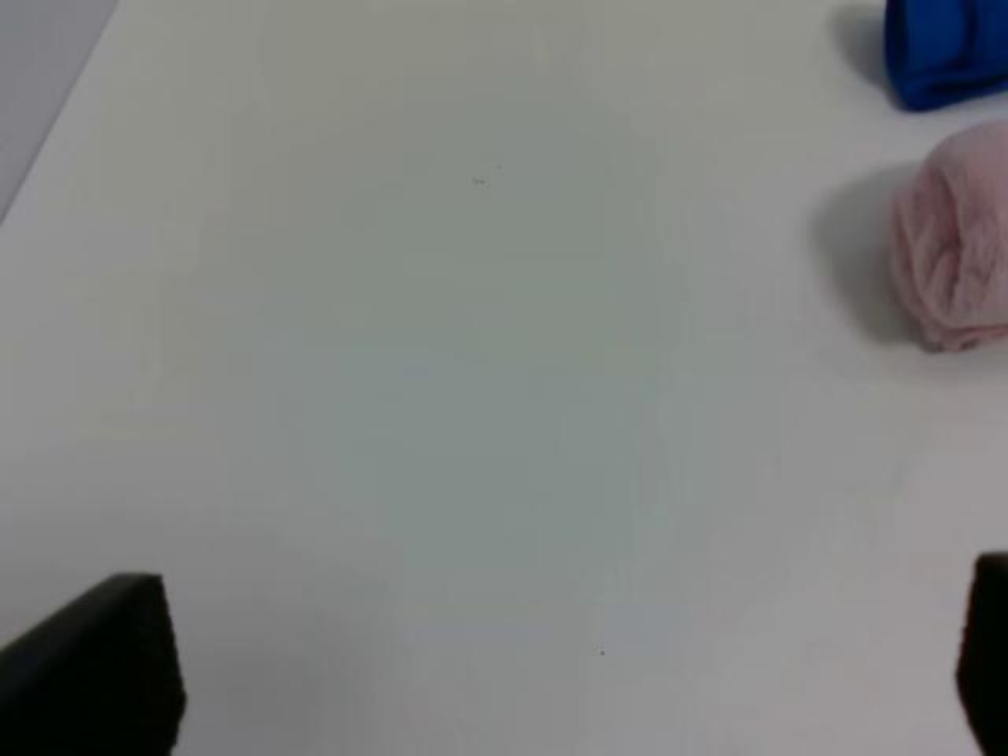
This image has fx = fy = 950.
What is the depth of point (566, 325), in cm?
44.3
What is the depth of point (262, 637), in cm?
35.8
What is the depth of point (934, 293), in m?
0.408
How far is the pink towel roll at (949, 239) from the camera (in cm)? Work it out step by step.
Physical span ≈ 9.1 cm
Edge pixels: (949, 137), (949, 350)
Span in pixels = 350 − 137 = 213 px
Depth = focal length × physical span ÷ span in pixels = 950 × 9.1 ÷ 213 = 40.6 cm
